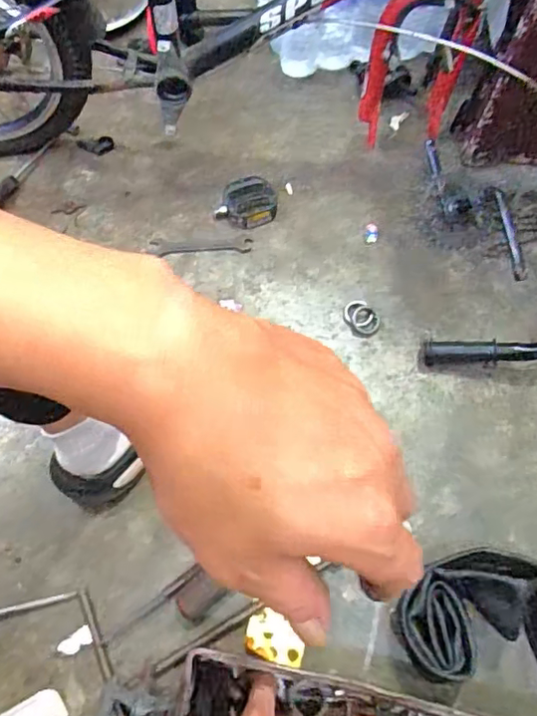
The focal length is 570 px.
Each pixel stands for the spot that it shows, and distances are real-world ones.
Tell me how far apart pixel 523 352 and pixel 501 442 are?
0.351ft

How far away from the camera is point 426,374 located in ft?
2.35

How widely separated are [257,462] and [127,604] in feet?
1.65

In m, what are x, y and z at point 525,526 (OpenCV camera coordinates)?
(0.273, 0.176, 0.651)

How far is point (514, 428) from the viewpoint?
691 mm

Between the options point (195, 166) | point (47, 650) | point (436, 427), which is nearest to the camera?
point (47, 650)

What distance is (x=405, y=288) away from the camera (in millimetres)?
758

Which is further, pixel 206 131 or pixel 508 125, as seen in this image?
pixel 206 131

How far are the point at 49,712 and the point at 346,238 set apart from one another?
62.9cm

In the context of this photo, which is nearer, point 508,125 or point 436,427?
point 436,427

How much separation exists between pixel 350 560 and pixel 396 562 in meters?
0.02

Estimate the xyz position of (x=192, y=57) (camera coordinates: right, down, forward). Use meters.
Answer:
(-0.097, -0.389, 0.695)

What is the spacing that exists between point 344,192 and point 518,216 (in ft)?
0.80

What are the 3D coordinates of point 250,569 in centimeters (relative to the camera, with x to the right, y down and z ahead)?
(-0.6, 6.8, 19.7)

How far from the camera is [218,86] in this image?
916 millimetres

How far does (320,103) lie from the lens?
2.960 feet

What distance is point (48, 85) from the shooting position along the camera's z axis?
67.9cm

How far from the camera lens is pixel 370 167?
84.4 cm

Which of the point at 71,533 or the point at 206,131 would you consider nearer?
the point at 71,533

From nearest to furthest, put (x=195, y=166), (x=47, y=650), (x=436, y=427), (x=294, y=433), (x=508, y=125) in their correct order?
(x=294, y=433)
(x=47, y=650)
(x=436, y=427)
(x=508, y=125)
(x=195, y=166)

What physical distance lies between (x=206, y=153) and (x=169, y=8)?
25.6cm

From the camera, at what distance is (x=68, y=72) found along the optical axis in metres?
0.69

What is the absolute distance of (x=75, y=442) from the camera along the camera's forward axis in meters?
0.57
